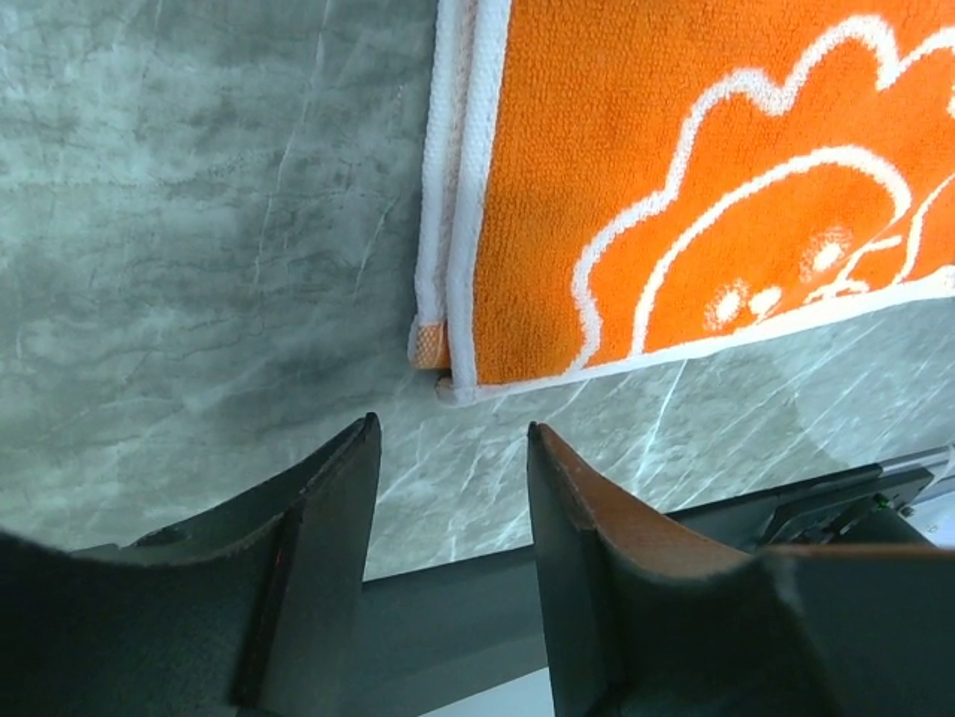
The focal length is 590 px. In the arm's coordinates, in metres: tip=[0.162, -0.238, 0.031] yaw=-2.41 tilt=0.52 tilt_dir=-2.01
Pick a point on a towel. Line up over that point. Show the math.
Towel: pixel (664, 179)
Where the gripper would land: (417, 379)
Gap right in the image ≈ 0.067 m
Gap up in the image ≈ 0.050 m
Image right, in the arm's axes = (cos(yaw), sin(yaw)) = (cos(-2.41), sin(-2.41)) = (-0.744, -0.668)
Image up, in the arm's axes = (-sin(yaw), cos(yaw)) = (0.668, -0.744)
Move = gap right × image right + gap up × image up = 0.067 × (-0.744, -0.668) + 0.050 × (0.668, -0.744) = (-0.016, -0.082) m
Target = tip + move = (0.162, -0.238) + (-0.016, -0.082) = (0.146, -0.320) m
Length of the move = √((-0.016)² + (-0.082)²) = 0.084 m
Already lined up (within 0.02 m)? 0.084 ≥ 0.02, so no
